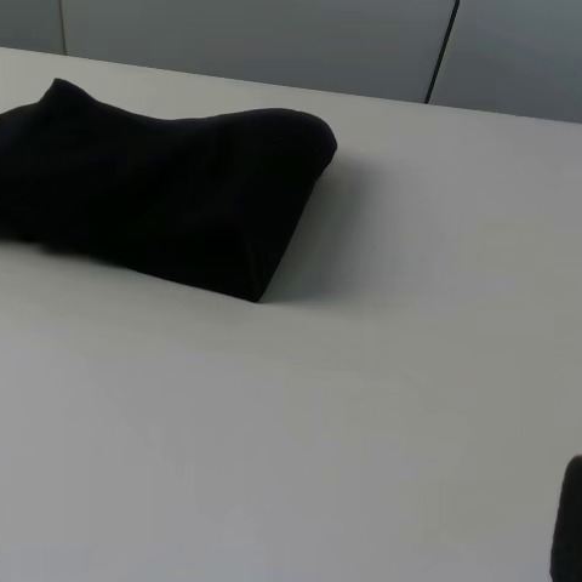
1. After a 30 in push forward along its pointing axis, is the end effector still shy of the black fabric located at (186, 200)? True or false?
false
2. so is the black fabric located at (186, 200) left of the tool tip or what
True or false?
true
